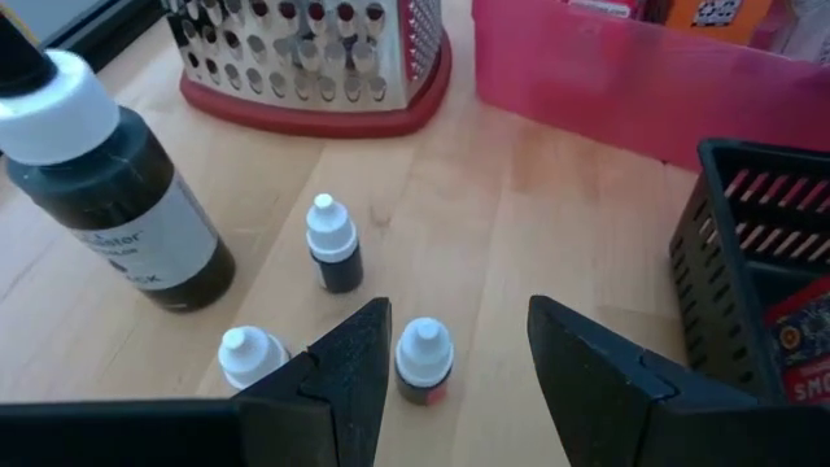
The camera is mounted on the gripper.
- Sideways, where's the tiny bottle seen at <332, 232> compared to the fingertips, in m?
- Left 0.039 m.
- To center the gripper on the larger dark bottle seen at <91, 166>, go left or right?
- Left.
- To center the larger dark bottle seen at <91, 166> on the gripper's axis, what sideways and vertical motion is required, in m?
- Left 0.095 m, up 0.036 m.
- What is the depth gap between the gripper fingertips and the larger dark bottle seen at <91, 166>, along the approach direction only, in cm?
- ~1.1 cm.
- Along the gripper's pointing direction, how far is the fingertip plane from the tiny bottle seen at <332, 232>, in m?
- ~0.038 m.
